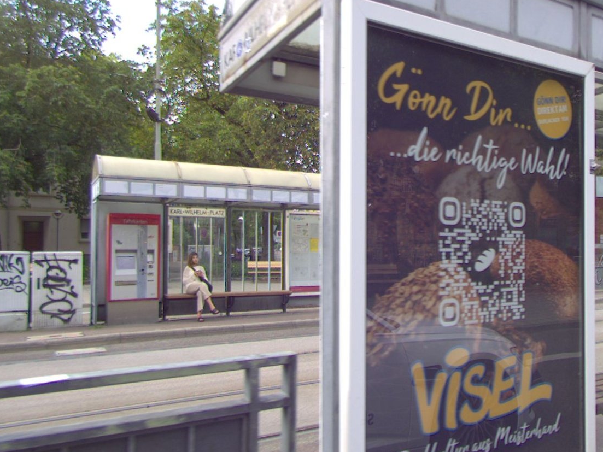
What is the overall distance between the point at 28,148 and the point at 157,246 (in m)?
15.2

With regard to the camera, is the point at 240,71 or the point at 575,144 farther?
the point at 240,71

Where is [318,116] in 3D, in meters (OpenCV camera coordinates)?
(0.06, -0.35, 1.81)

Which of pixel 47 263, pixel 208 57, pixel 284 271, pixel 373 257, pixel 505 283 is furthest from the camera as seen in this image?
pixel 284 271

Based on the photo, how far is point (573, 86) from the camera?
7.49ft

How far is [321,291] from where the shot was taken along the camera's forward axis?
41.6 feet

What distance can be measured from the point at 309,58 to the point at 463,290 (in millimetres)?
1022

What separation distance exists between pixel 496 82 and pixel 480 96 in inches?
5.9

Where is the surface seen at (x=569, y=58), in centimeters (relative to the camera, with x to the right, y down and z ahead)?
(118, -71, 226)

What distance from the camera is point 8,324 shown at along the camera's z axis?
30.6ft

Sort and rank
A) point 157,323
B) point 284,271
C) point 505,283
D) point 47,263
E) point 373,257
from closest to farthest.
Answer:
point 373,257
point 505,283
point 157,323
point 47,263
point 284,271

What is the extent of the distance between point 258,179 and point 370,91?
29.0 ft

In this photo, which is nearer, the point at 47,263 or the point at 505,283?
the point at 505,283

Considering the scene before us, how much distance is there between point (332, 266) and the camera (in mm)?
1695

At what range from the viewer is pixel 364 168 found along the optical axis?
1842 millimetres

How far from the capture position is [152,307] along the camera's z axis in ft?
34.9

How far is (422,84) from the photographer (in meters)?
2.00

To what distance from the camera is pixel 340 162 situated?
172 centimetres

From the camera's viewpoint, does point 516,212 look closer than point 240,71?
Yes

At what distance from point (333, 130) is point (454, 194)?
0.60 meters

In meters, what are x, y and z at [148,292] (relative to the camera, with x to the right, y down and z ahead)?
(-2.87, 1.22, 10.60)

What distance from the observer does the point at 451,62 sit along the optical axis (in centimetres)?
209

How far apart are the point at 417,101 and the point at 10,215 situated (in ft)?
133
